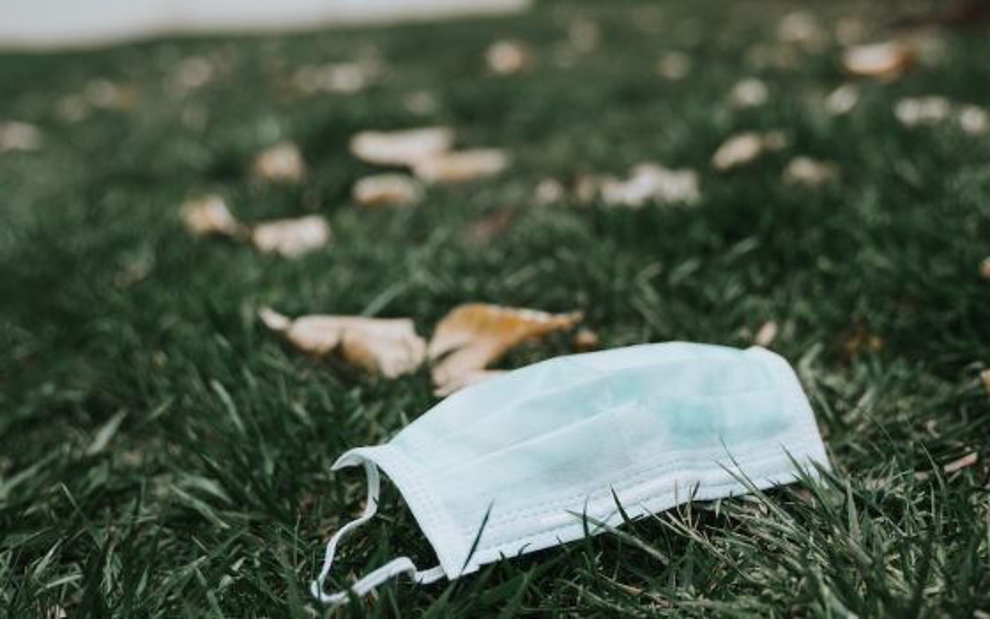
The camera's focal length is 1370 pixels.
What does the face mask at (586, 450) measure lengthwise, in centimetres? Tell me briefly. It's about 18.9 cm long.
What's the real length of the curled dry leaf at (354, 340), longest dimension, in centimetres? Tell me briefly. It measures roughly 8.0 cm.
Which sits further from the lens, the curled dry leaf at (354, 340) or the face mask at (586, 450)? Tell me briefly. The curled dry leaf is more distant.
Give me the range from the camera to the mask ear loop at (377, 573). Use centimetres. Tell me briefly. I'd say 46.9 cm.
